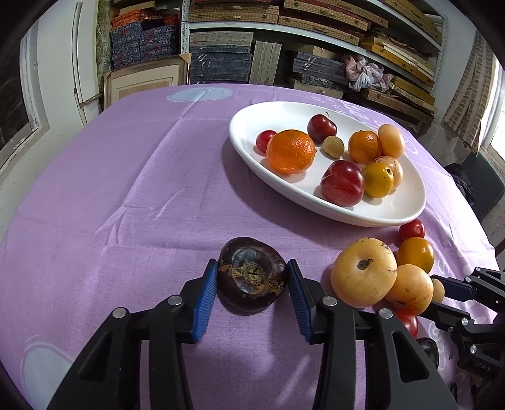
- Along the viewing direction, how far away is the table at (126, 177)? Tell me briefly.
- Maybe 18.3 centimeters.
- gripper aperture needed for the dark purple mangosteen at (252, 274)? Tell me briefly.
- About 4.3 centimeters across.
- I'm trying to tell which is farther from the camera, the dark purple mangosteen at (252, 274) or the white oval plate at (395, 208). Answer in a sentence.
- The more distant is the white oval plate.
